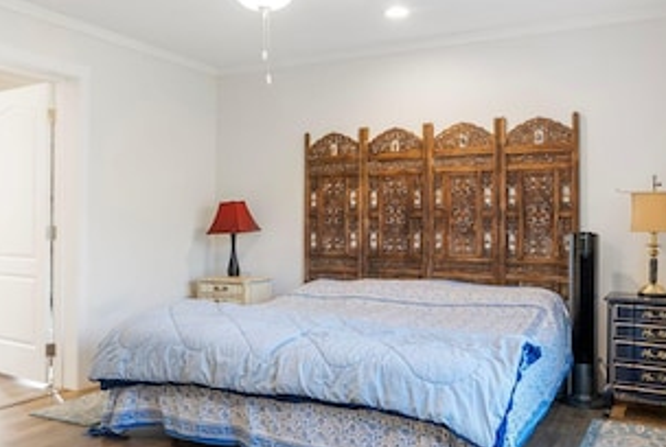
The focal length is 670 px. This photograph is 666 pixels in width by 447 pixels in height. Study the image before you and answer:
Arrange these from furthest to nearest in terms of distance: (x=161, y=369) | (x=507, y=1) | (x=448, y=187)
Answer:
1. (x=448, y=187)
2. (x=507, y=1)
3. (x=161, y=369)

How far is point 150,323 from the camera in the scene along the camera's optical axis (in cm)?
355

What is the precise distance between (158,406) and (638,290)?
3.07 metres

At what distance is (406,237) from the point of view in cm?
520

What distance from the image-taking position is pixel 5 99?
4913 millimetres

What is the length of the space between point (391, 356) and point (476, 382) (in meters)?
0.38

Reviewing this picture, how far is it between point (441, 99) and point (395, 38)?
59cm

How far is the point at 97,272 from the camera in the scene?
475 centimetres

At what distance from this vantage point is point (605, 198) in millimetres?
4602

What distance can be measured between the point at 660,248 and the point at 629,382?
0.93 m

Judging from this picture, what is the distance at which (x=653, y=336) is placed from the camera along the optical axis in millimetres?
4009

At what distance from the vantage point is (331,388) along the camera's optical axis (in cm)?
292

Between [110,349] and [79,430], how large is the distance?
1.96ft

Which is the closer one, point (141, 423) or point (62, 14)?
point (141, 423)

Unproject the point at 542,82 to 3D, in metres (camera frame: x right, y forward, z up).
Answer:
(1.49, 4.78, 1.01)

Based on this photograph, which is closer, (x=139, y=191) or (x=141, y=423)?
(x=141, y=423)

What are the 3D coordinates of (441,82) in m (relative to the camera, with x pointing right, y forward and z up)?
(0.83, 5.11, 1.09)

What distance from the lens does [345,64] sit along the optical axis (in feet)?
18.0

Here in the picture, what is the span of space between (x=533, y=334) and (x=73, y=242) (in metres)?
3.08

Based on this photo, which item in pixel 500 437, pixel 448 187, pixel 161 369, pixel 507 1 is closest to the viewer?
pixel 500 437

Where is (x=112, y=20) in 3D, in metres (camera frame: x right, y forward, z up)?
(-1.53, 4.53, 1.41)

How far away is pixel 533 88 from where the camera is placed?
4.81 m

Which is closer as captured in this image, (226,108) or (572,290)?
(572,290)
